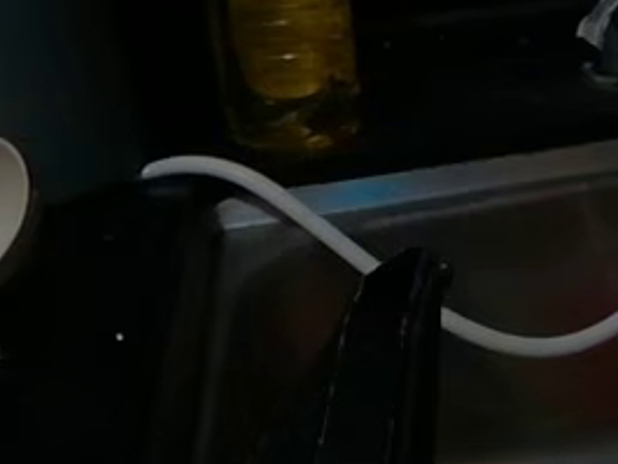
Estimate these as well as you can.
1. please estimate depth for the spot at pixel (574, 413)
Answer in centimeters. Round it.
About 57 centimetres
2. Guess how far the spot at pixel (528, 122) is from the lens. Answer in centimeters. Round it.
About 55 centimetres
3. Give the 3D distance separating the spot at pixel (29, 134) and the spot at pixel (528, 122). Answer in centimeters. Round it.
About 27 centimetres
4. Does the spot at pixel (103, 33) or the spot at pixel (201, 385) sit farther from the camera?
The spot at pixel (103, 33)
